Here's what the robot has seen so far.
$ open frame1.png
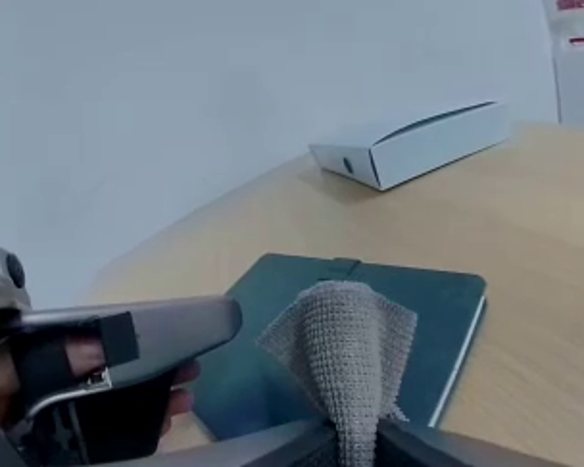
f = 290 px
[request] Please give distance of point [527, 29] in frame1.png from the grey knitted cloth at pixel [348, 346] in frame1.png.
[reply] 187.7 centimetres
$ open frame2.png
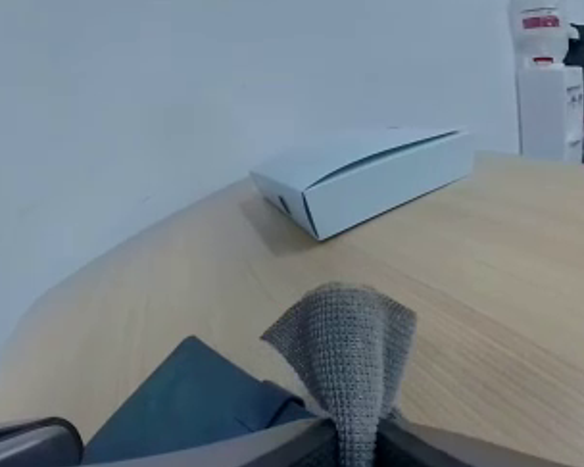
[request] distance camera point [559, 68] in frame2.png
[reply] 105.6 centimetres
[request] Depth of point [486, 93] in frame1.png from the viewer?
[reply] 112.5 centimetres
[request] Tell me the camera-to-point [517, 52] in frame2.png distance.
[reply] 122.9 centimetres
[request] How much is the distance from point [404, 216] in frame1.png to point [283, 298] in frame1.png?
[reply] 15.9 centimetres
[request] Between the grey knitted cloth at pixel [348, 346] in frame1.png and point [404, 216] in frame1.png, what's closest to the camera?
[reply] The grey knitted cloth at pixel [348, 346] in frame1.png
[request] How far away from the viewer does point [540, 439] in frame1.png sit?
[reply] 7.2 centimetres
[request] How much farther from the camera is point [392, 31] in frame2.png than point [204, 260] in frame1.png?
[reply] 57.0 centimetres
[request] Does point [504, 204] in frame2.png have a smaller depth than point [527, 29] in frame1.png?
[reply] Yes
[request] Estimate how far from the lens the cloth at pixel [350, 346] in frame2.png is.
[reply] 9.8 centimetres
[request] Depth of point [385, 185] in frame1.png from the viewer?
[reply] 35.8 centimetres
